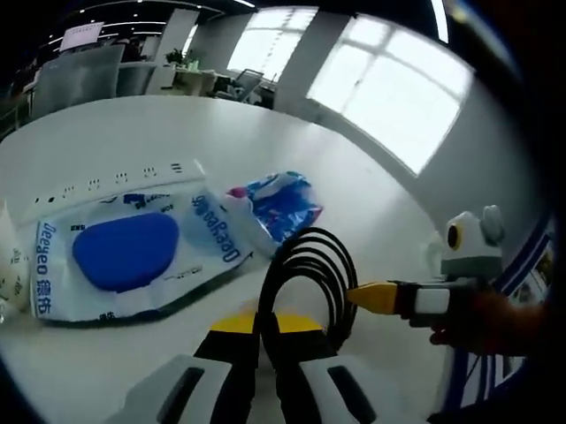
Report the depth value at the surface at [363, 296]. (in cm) Approximately 13.6 cm.
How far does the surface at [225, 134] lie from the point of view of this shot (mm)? Approximately 389 mm.
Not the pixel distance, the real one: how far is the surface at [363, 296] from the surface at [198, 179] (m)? Approximately 0.246 m.
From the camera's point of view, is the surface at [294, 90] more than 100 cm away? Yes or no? Yes.
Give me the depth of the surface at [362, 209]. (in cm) Approximately 38.7 cm.
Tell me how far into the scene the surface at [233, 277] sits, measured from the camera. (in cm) Approximately 16.9 cm.
